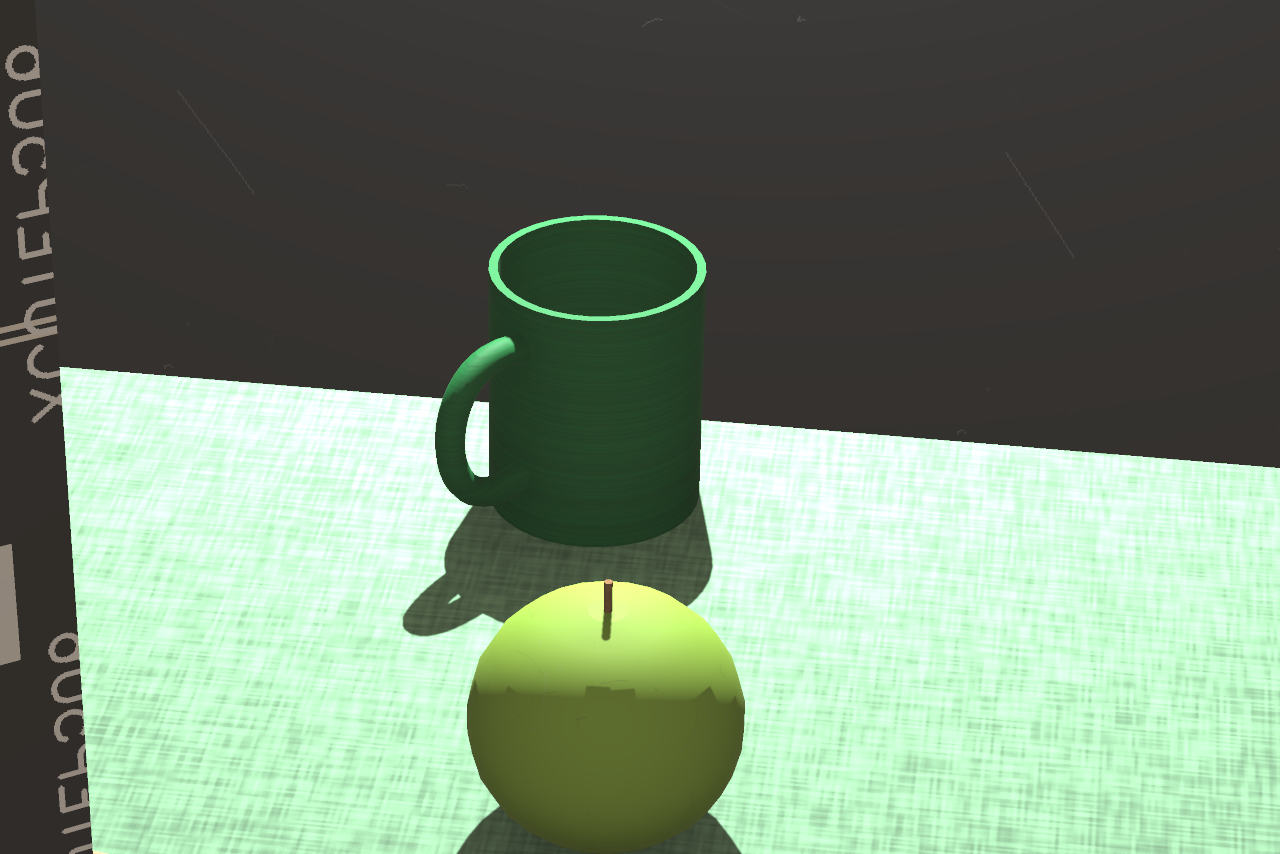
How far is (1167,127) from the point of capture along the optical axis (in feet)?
4.758

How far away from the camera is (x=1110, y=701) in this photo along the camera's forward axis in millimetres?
1226

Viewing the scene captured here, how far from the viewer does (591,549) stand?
1295 millimetres

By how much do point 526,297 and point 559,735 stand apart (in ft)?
0.799

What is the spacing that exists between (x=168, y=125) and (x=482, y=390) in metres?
0.164

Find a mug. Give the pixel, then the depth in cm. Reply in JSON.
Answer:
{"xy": [586, 383], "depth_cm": 126.3}

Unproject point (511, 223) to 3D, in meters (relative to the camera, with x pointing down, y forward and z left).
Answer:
(-0.079, 1.507, 0.050)

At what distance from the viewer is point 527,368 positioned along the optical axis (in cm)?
126.9

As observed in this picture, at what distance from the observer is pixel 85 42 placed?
58.68 inches

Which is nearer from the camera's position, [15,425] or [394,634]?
[15,425]

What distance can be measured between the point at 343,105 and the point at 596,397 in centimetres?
27.0

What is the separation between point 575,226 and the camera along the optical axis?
131.0 centimetres

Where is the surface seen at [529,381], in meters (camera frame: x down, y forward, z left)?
(-0.015, 1.271, 0.036)

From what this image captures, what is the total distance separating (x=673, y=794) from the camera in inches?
44.05

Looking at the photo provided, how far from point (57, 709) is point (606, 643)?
16.0cm

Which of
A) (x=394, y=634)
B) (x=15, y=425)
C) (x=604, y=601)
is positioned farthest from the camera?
(x=394, y=634)

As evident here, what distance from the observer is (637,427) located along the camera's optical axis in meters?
1.275

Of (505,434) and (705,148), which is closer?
(505,434)
